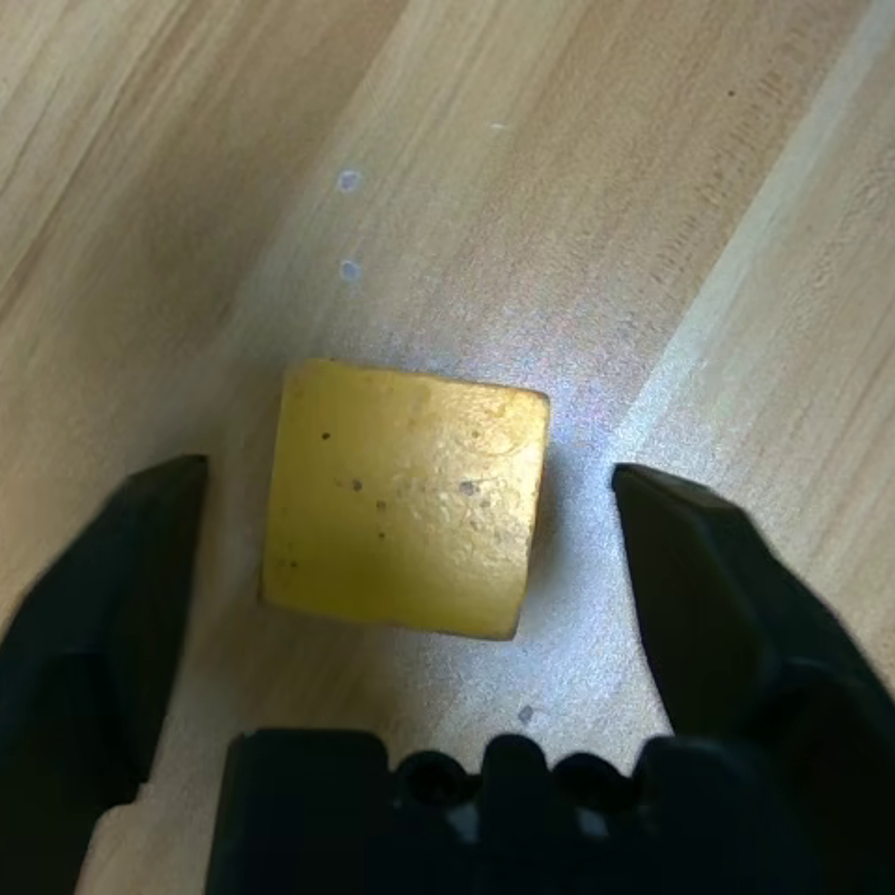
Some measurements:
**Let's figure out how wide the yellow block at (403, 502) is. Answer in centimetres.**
About 3.8 centimeters.

